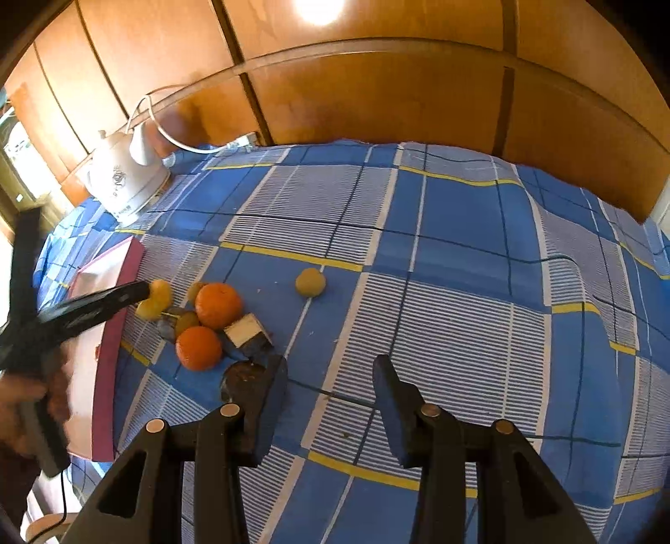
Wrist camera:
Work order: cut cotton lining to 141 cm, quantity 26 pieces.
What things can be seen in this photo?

There is a white kettle with a cord, a pile of fruit, a pink-edged box, a checked cloth, a wooden panelled surface and black grippers.

Please determine how far apart the spot at pixel (453,192) and the spot at pixel (306,76) are.

About 27.2 centimeters.

Could you estimate how far the spot at pixel (462,399) is from the camera?

About 15.3 centimeters.

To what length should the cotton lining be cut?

The cotton lining should be cut to 141 cm.

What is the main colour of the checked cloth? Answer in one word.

Blue

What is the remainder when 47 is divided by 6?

The remainder is 5

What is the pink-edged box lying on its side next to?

It is next to the pile of fruit on the checked cloth.

Say how far the spot at (238,378) is from the lone small yellow fruit at (310,281).

About 9.6 centimeters.

Which has more distance from the camera: the spot at (238,378) or the lone small yellow fruit at (310,281)?

The lone small yellow fruit.

